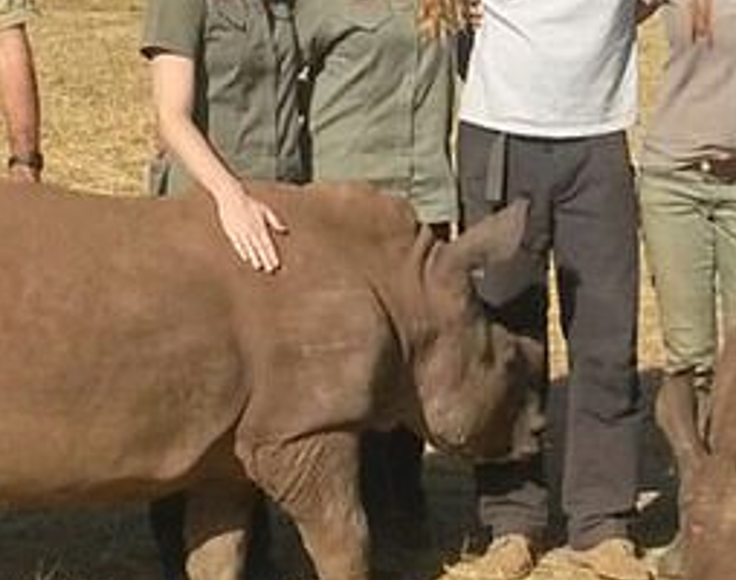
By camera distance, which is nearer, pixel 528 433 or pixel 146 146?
pixel 528 433

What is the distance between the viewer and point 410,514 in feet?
21.3

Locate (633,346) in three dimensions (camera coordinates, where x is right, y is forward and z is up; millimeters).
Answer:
(753, 6200, -161)

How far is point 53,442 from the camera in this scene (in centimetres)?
534

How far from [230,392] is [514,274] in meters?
1.01

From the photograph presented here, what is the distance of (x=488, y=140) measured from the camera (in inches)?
237

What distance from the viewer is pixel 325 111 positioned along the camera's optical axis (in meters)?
6.08

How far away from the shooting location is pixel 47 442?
17.5 feet

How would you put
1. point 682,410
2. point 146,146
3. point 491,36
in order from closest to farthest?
point 682,410 → point 491,36 → point 146,146

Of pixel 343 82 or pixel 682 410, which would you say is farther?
pixel 343 82

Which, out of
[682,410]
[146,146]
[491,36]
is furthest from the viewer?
[146,146]

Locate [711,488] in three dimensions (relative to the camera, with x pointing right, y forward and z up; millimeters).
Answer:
(724, 4616, -419)

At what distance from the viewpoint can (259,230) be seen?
217 inches

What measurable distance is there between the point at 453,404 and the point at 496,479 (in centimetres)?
57

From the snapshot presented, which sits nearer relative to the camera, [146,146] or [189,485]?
[189,485]

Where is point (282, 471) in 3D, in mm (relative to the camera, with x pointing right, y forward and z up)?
(-214, 5571, -455)

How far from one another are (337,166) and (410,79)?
315 millimetres

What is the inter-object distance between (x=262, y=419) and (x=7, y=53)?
121 centimetres

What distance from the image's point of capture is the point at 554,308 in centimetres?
913

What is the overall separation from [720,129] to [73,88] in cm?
858

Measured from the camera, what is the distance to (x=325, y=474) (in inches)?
221

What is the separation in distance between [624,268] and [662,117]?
44cm

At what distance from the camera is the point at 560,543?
21.4 ft
